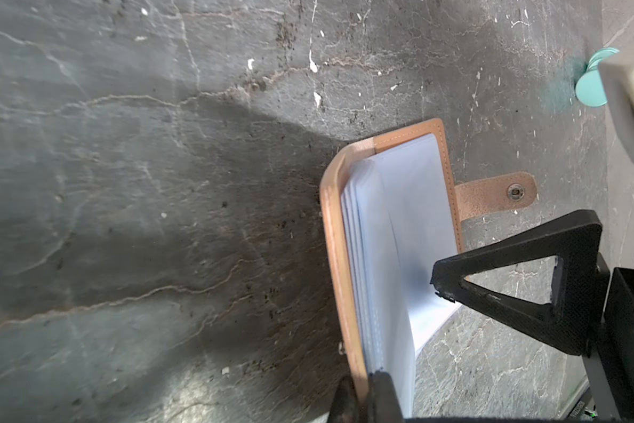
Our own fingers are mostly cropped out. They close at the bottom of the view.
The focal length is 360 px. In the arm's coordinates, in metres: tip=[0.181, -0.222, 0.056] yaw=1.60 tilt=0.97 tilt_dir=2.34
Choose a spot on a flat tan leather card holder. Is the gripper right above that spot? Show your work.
Flat tan leather card holder: at (335, 226)
Going straight down, the gripper lands at: (266, 366)
Gap right in the image ≈ -0.015 m (measured parallel to the ground, though from here the point appears right of the landing spot)
Gap up in the image ≈ 0.043 m
Image right, in the arm's axes = (cos(yaw), sin(yaw)) = (cos(1.60), sin(1.60)) = (-0.029, 1.000)
Image up, in the arm's axes = (-sin(yaw), cos(yaw)) = (-1.000, -0.029)
Move = gap right × image right + gap up × image up = -0.015 × (-0.029, 1.000) + 0.043 × (-1.000, -0.029) = (-0.043, -0.016) m
Target = tip + move = (0.181, -0.222) + (-0.043, -0.016) = (0.138, -0.238) m
Length of the move = √((-0.043)² + (-0.016)²) = 0.046 m
Lined up (within 0.02 m)? 0.046 ≥ 0.02, so no
